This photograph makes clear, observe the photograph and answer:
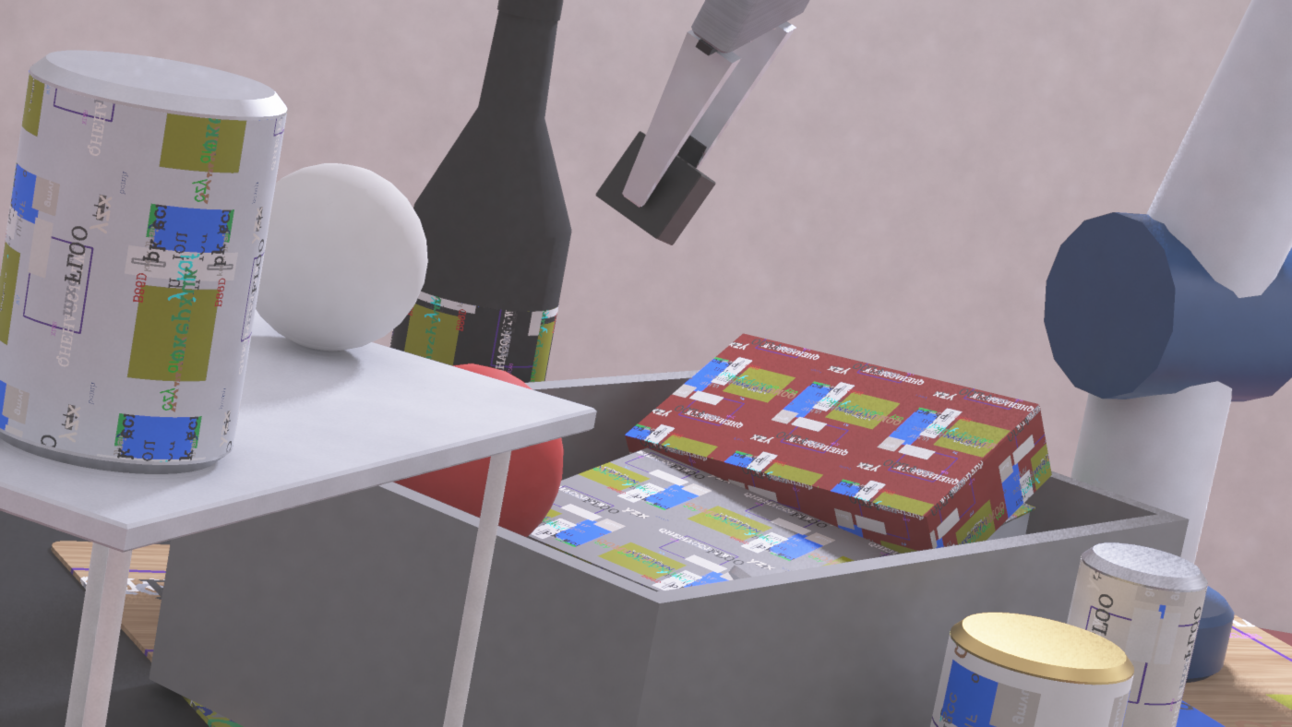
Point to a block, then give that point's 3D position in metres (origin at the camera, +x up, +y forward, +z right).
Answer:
(664,198), at (0.102, 2.003, 0.012)

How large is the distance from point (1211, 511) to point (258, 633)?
123.77 inches

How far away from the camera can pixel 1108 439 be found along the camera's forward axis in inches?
65.15

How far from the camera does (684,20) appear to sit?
4.190 meters

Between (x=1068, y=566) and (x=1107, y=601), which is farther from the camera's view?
(x=1068, y=566)

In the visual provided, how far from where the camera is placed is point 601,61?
419.9cm

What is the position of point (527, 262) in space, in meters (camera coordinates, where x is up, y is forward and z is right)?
(0.047, 1.513, -0.055)

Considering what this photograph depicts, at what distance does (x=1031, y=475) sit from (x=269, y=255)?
482 millimetres

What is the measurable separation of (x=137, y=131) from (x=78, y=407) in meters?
0.081

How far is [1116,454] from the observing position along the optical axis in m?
1.652

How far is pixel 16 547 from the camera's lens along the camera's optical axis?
60.30 inches

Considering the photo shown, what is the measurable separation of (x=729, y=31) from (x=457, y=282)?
17.57 inches

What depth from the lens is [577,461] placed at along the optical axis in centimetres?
153.9

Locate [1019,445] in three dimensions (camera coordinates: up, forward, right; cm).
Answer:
(-3.6, 144.9, 16.7)

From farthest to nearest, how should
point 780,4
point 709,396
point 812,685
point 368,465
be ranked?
1. point 780,4
2. point 709,396
3. point 812,685
4. point 368,465

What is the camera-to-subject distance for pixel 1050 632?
51.14 inches

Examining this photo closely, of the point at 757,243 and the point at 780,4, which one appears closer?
the point at 780,4

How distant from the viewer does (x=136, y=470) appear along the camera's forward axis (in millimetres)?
925

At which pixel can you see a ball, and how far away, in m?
(340,257), 1.089 m
